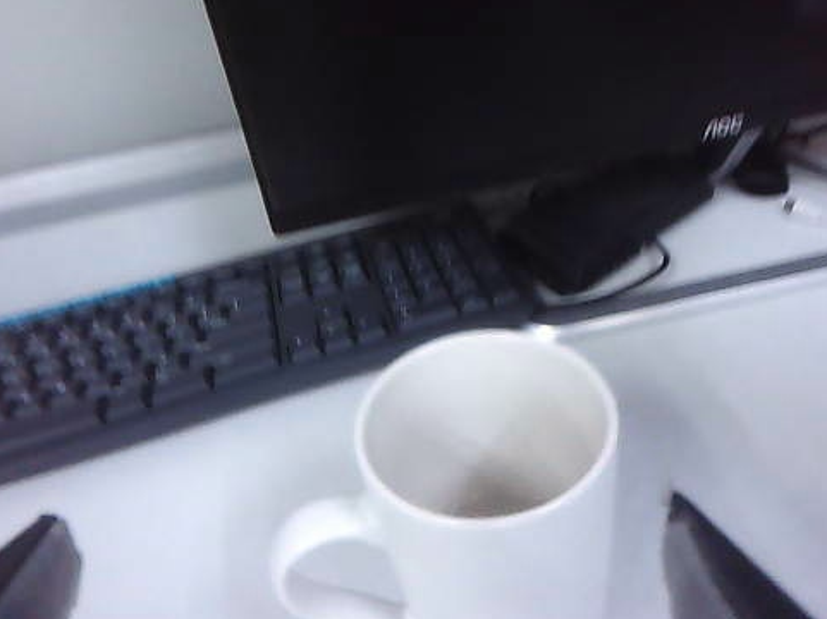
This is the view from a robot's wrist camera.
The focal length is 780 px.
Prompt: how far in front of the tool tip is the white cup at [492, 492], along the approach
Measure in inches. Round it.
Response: 6

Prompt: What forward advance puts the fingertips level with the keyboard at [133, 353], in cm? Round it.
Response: 30

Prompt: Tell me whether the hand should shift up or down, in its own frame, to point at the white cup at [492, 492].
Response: down

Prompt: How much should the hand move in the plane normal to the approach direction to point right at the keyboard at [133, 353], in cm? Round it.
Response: left 17, down 22

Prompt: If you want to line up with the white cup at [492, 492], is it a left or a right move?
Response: right

